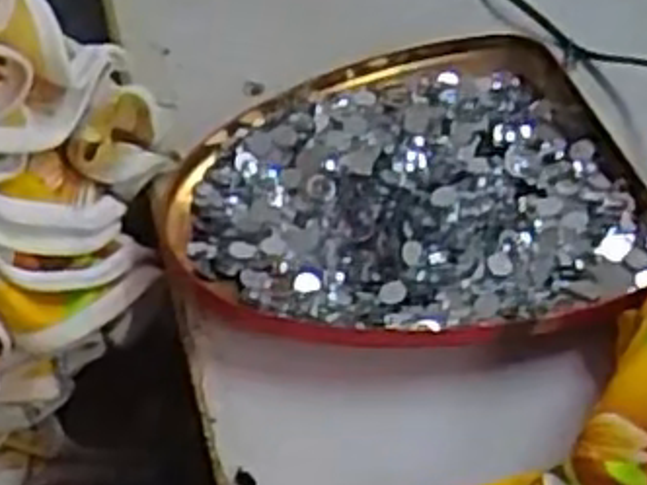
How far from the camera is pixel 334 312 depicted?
48.9cm

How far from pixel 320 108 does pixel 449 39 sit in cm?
8.4

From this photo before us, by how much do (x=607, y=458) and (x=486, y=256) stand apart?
4.98 inches

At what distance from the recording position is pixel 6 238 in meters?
0.483

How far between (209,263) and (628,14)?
0.296m

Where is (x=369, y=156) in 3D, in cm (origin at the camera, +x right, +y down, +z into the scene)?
(2.2, -4.0, 55.7)

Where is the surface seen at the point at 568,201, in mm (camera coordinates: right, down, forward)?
(110, -18, 523)

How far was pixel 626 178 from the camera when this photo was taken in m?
0.525

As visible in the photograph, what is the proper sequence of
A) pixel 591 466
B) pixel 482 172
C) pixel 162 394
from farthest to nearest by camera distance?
pixel 162 394 > pixel 482 172 > pixel 591 466

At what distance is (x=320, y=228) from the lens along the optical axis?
52.8 cm

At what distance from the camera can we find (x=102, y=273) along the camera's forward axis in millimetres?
520

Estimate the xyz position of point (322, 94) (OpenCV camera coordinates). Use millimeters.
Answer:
(0, -72, 575)

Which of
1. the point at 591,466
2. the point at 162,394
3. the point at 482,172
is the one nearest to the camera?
the point at 591,466

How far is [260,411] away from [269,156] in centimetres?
13.6

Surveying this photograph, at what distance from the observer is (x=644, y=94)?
594 mm

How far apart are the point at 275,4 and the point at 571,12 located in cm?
16.9

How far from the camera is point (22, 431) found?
55.6 cm

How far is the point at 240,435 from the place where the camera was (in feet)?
1.524

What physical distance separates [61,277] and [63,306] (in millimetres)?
13

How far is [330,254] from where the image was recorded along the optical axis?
51.9 centimetres

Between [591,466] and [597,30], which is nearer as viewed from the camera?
[591,466]

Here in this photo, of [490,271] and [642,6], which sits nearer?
[490,271]
